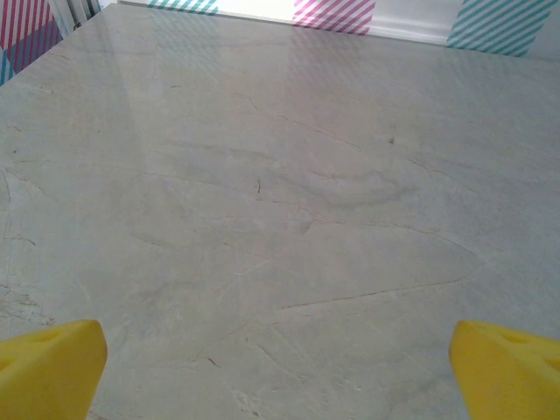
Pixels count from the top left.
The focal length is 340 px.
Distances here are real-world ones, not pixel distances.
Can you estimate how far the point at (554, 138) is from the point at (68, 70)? 41.4 centimeters
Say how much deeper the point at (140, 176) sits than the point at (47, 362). 14.6 centimeters
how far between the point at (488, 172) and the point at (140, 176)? 24.0 centimeters
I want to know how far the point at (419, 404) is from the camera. 14.3 centimeters
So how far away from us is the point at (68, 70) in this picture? 29.7 centimeters
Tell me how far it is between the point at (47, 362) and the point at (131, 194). 14.8 centimeters
